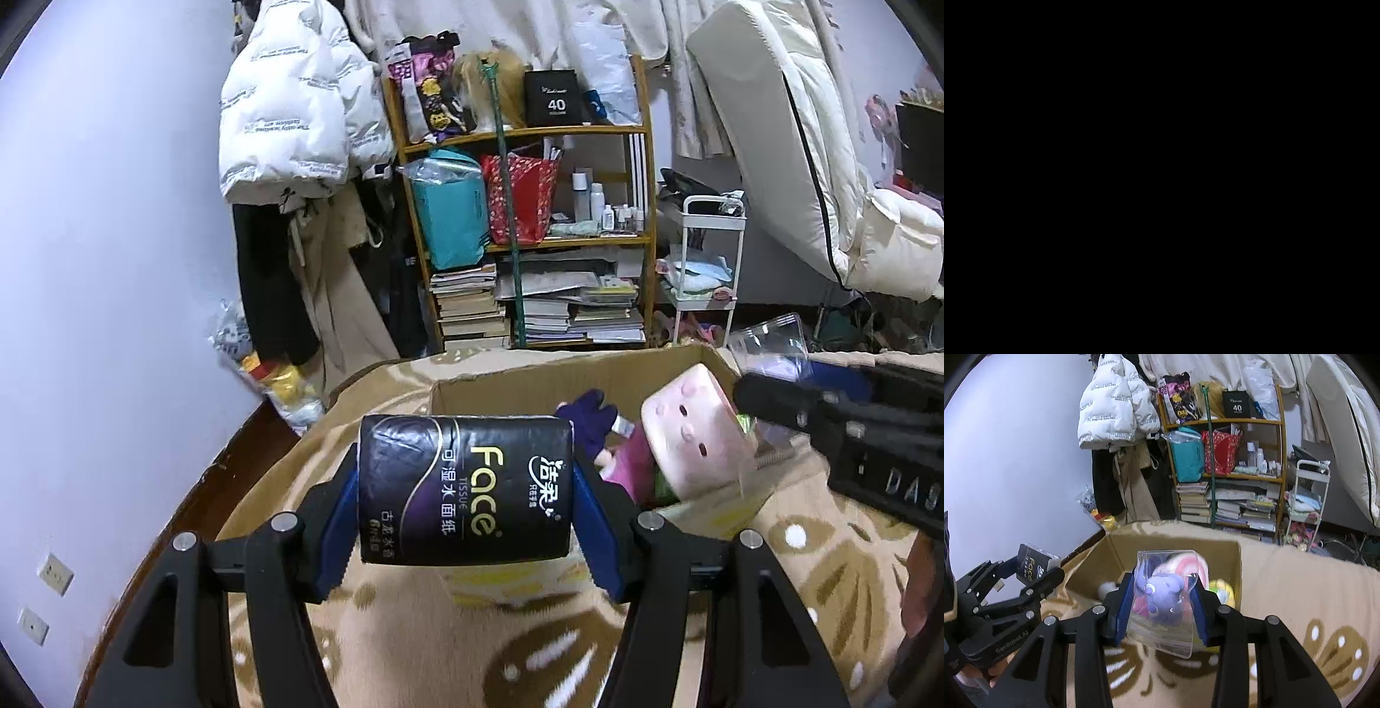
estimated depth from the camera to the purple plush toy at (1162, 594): 0.116 m
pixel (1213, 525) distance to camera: 1.065 m
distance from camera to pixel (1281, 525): 0.910 m
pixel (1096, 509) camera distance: 1.103 m
